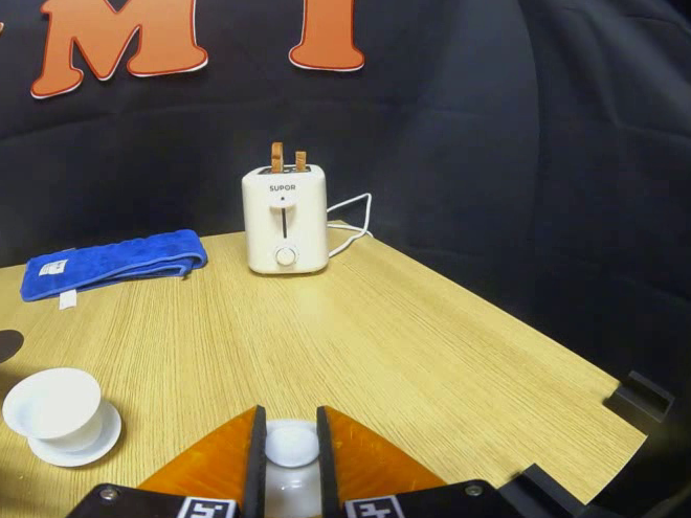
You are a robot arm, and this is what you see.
- Who's closer to the camera, the spot at pixel (379, 460) or the spot at pixel (112, 321)?
- The spot at pixel (379, 460)
- Compare the depth of the lid at (292, 449) and the spot at pixel (542, 418). Which is farther?
- The spot at pixel (542, 418)
- What's the range from the camera to the spot at pixel (60, 229)? Measure in cm.
- Roughly 52.6 centimetres
- What's the 3D distance the lid at (292, 449) to the spot at pixel (379, 460)? Measure in cm.
- Roughly 3.8 centimetres
